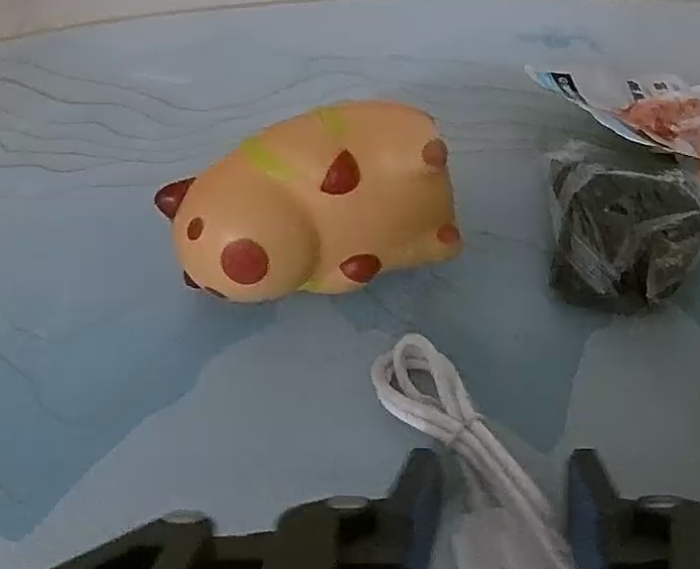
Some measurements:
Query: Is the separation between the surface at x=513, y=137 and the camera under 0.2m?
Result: no
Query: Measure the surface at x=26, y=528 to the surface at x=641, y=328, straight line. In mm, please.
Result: 176mm
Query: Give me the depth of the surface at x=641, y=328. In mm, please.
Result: 200mm
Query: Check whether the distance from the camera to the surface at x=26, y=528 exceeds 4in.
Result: yes
